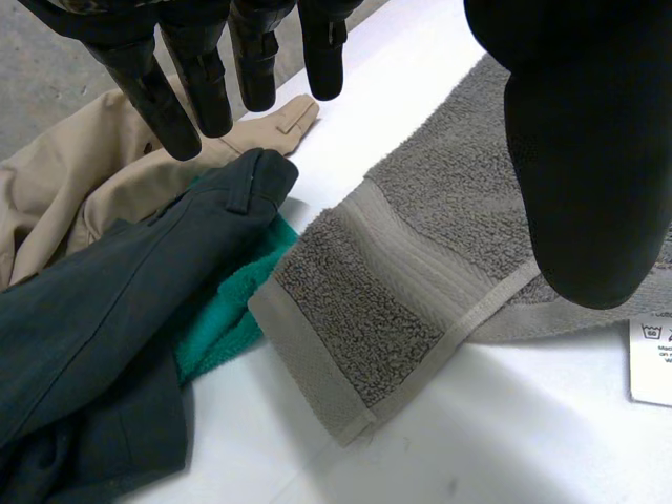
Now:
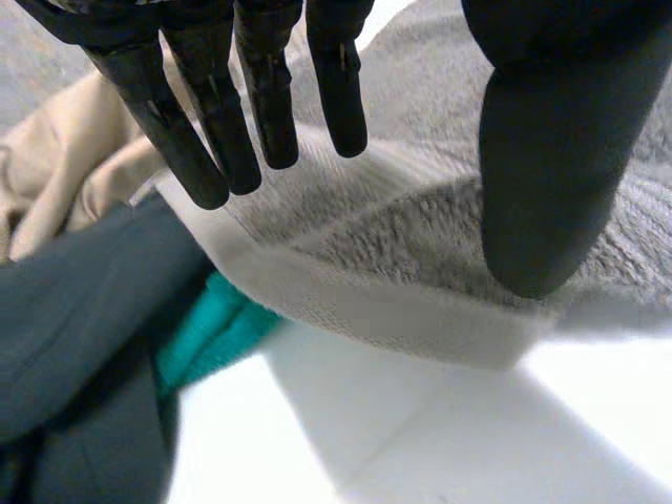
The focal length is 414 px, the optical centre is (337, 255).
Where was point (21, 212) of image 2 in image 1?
[27, 228]
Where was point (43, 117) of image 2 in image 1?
[47, 140]
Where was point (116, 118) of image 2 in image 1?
[113, 143]
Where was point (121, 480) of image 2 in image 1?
[152, 449]
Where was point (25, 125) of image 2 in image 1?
[30, 148]
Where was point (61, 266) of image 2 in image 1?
[93, 276]
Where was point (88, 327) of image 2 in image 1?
[122, 325]
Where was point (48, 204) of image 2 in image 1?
[53, 220]
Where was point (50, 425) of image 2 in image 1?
[92, 406]
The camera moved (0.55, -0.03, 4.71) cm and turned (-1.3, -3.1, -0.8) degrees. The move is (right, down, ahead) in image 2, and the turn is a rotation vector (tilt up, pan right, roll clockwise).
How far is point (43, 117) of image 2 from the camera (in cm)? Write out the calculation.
Same point in image 1: (47, 140)
Lens distortion: small
Without the rotation = (47, 140) rotated by (1.3, 3.1, 0.8) degrees = (79, 130)
Disparity in x = 79 - 43 = 36 px
Pixels from centre = 79 - 337 = -258 px
Depth = (focal length · move right - pixels from centre · move ahead) / disparity = (414 · 0.55 - (-258) · 4.71) / 36 = (227.7 - (-1215.18)) / 36 = 1442.88 / 36 = 40.1 cm
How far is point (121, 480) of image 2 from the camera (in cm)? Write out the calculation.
Same point in image 1: (152, 449)
Lens distortion: small
Without the rotation = (152, 449) rotated by (1.3, 3.1, 0.8) degrees = (177, 431)
Disparity in x = 177 - 121 = 56 px
Pixels from centre = 177 - 337 = -160 px
Depth = (focal length · move right - pixels from centre · move ahead) / disparity = (414 · 0.55 - (-160) · 4.71) / 56 = (227.7 - (-753.6)) / 56 = 981.3 / 56 = 17.5 cm
